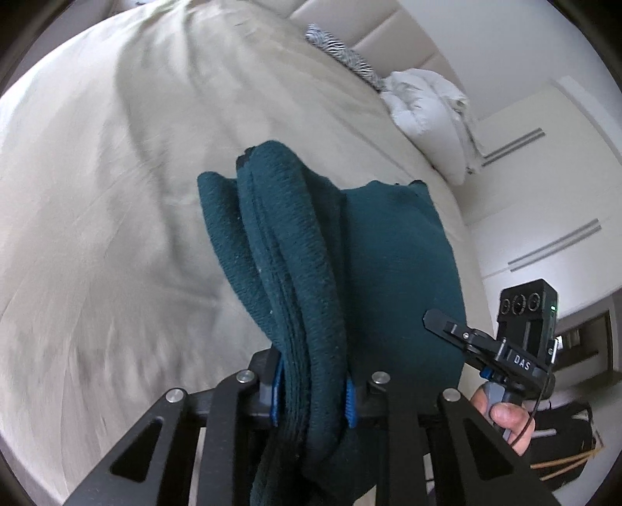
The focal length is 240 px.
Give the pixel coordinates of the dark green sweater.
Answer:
(350,273)

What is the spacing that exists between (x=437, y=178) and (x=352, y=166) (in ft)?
2.961

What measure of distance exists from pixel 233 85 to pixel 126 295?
1.100ft

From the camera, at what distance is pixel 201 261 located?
0.168 metres

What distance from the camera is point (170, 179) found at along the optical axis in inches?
6.61

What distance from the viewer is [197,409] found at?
0.059 m

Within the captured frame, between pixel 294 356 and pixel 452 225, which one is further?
pixel 452 225

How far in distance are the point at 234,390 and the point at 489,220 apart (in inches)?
81.29

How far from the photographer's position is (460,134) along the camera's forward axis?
912 mm

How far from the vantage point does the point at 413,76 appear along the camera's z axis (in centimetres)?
90.6

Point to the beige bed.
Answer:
(97, 195)

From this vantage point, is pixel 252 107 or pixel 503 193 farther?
pixel 503 193

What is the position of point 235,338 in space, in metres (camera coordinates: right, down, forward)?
(-0.057, 0.054, 0.165)

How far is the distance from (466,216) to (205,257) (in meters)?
2.062

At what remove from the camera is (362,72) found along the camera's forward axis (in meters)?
0.987

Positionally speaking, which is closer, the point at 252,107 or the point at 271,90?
the point at 252,107

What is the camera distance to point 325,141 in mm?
380

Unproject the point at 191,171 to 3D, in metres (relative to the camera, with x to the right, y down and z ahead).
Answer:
(-0.111, -0.088, 0.185)

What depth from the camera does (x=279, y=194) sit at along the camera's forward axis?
0.258ft
